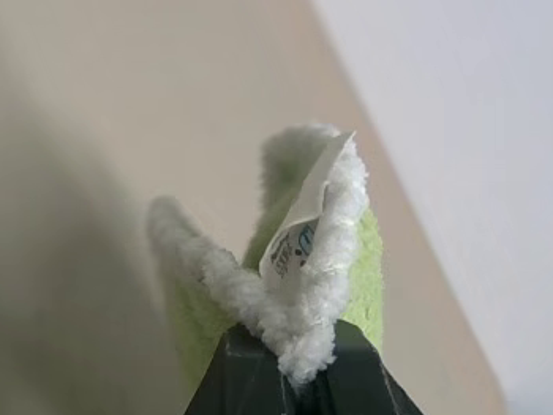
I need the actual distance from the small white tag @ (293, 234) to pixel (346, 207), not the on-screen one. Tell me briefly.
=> A straight line from the small white tag @ (293, 234) to pixel (346, 207) would be 0.4 in long.
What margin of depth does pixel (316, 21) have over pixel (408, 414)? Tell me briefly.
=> How much farther pixel (316, 21) is than pixel (408, 414) from the camera: 22.8 in.
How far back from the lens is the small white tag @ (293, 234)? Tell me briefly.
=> From the lens, the small white tag @ (293, 234) is about 3.6 in away.
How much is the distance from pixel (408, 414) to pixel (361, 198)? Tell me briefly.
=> The distance of pixel (408, 414) from pixel (361, 198) is about 1.5 in.
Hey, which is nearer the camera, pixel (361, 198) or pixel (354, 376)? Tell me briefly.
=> Measured from the camera, the closer of pixel (361, 198) and pixel (354, 376) is pixel (354, 376).
